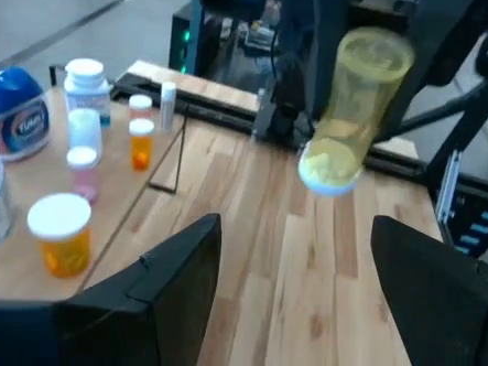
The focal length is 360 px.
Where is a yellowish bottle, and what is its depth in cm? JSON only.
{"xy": [375, 53], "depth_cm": 13.3}
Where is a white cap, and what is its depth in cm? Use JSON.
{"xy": [62, 212], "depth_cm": 29.1}
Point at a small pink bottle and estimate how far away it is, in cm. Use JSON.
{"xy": [82, 157], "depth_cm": 34.9}
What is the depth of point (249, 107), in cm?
89.3
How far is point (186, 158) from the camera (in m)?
0.703
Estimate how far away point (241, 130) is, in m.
0.810
